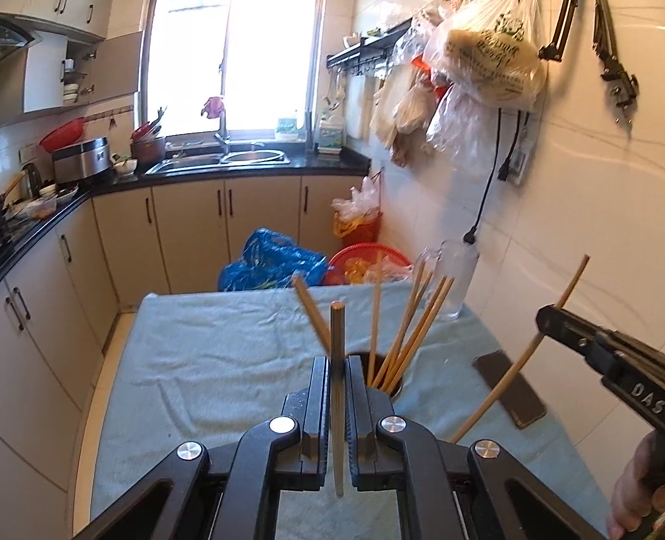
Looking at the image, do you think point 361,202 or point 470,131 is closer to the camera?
point 470,131

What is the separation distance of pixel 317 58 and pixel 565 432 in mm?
2075

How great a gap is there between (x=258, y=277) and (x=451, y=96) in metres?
0.750

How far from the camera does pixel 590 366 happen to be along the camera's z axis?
11.6 cm

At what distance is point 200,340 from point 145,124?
1568 millimetres

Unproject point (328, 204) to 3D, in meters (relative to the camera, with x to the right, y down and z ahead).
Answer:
(-0.020, -0.331, 1.508)

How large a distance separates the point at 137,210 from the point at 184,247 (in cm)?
31.9

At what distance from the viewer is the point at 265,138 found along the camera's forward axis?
1.783 meters

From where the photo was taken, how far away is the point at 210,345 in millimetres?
469

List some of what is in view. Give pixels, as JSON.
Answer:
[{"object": "holder", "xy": [401, 389]}]

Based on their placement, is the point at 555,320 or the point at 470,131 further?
the point at 470,131

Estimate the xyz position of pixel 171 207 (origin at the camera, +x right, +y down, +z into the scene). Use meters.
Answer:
(-0.778, -0.312, 1.289)

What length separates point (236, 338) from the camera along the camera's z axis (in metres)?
0.493

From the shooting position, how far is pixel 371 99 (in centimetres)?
133.9

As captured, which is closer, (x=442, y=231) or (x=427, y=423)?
(x=427, y=423)

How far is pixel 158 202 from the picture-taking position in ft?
4.117

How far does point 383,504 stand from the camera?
0.270 metres

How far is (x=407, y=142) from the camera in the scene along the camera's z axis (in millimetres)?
1013
